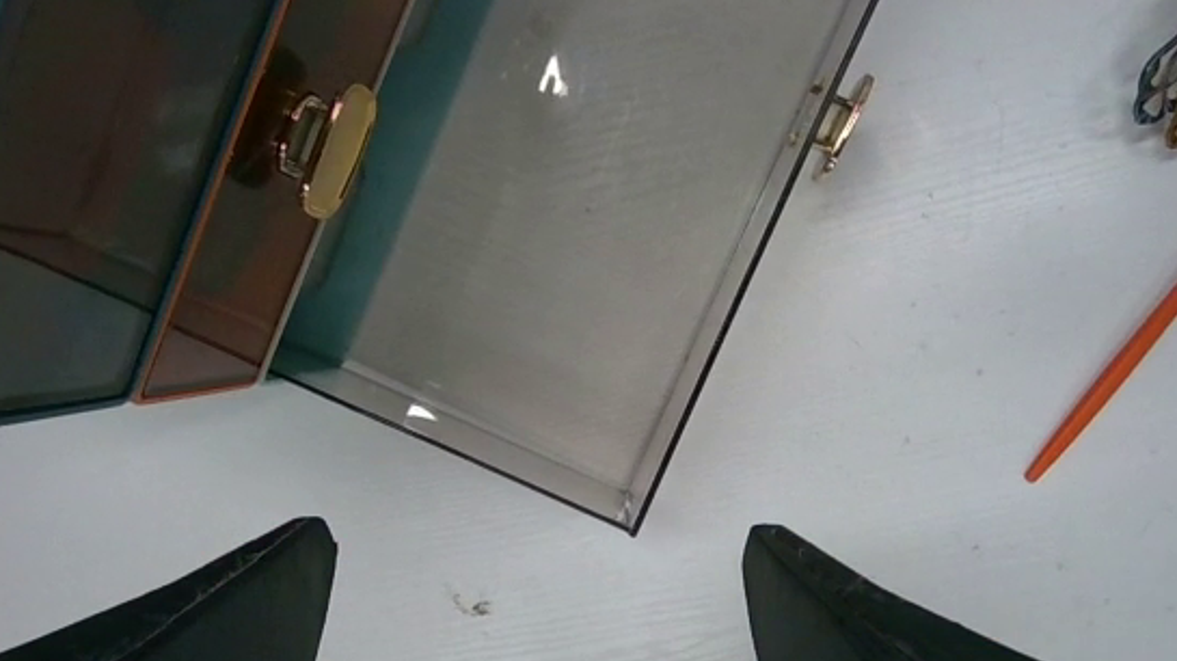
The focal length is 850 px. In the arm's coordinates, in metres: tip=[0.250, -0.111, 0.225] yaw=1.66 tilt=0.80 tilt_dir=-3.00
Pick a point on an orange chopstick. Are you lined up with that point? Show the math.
Orange chopstick: at (1121, 370)
Spot straight below the gripper: (584, 443)
Offset right in the picture ≈ 0.217 m
Offset up in the picture ≈ 0.032 m
Picture right, in the arm's axes = (cos(yaw), sin(yaw)) = (cos(1.66), sin(1.66)) = (-0.089, 0.996)
Picture up, in the arm's axes = (-sin(yaw), cos(yaw)) = (-0.996, -0.089)
Move = offset right × picture right + offset up × picture up = 0.217 × (-0.089, 0.996) + 0.032 × (-0.996, -0.089) = (-0.051, 0.213) m
Target = tip + move = (0.250, -0.111) + (-0.051, 0.213) = (0.199, 0.102) m
Distance to move = √((-0.051)² + 0.213²) = 0.219 m
Lined up (within 0.02 m)? 0.219 ≥ 0.02, so no
